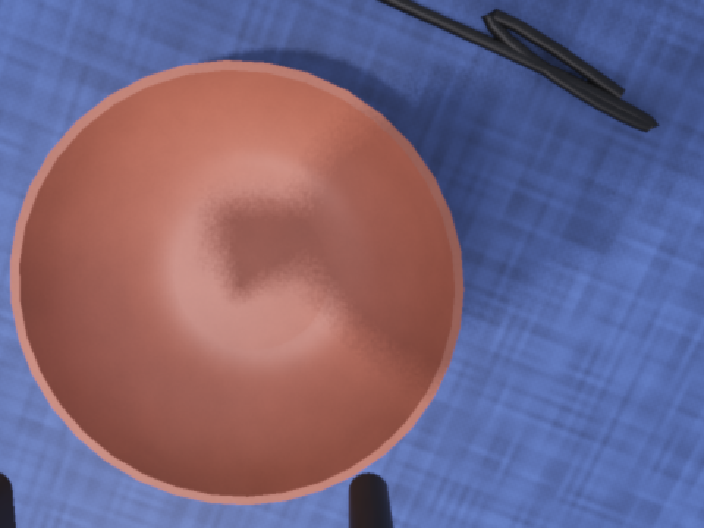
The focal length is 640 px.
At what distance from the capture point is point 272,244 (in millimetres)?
248

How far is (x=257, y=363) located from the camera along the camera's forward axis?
0.255 metres

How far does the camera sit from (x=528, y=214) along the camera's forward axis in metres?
0.254

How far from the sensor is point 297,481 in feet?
0.746

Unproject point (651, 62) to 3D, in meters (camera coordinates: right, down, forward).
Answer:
(0.113, -0.076, 0.246)

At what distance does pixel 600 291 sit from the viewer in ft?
0.852

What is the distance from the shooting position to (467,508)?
27.3 centimetres

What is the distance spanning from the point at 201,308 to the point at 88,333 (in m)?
0.042

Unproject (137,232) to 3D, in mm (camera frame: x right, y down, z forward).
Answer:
(-82, -12, 241)

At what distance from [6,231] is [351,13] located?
0.157 meters

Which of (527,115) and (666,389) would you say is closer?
(527,115)

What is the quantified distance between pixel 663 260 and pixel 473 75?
106 mm

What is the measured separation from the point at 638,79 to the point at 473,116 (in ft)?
0.210

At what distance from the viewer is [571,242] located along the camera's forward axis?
0.840 feet

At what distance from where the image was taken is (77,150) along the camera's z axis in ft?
0.680

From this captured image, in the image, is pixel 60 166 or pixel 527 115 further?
pixel 527 115
